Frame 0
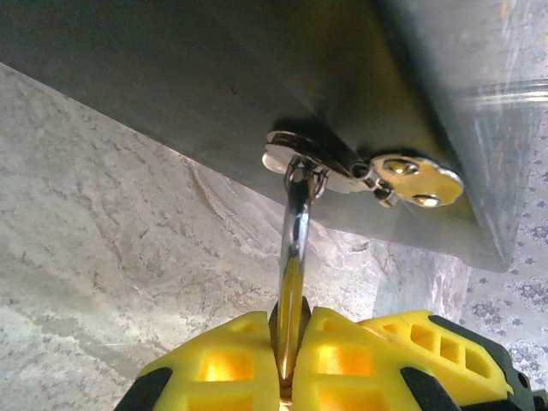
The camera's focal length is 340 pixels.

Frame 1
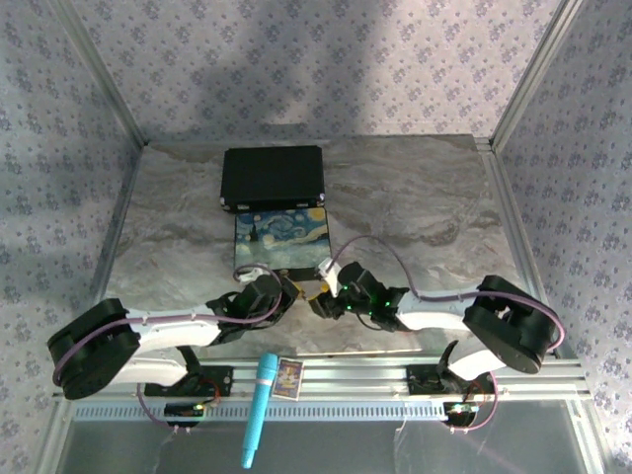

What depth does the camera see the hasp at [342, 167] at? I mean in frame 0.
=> Roughly 0.073 m.
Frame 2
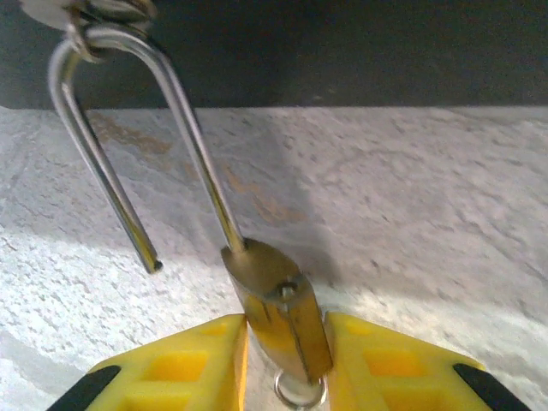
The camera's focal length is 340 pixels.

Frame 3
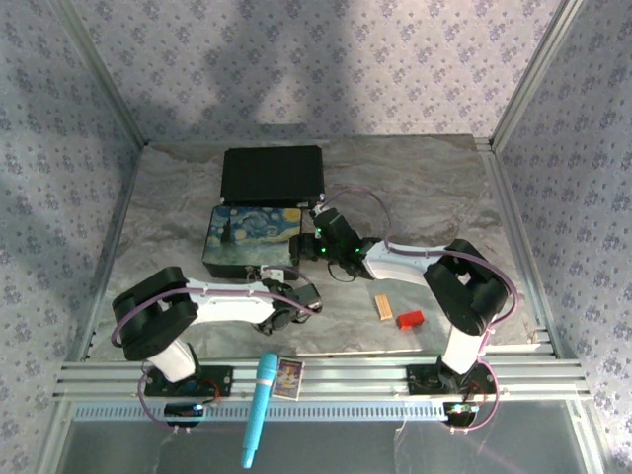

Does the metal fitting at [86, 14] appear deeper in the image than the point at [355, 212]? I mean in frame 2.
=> No.
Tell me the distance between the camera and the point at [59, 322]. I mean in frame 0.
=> About 0.089 m.
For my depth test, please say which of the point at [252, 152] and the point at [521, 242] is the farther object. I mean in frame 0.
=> The more distant is the point at [521, 242].
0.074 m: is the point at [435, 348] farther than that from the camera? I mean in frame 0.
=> Yes.
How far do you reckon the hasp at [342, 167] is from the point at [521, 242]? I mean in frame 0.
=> Straight line: 0.733 m.
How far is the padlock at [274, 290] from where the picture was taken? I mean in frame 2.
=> Somewhere near 0.079 m.
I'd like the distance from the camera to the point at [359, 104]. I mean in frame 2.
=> About 0.099 m from the camera.
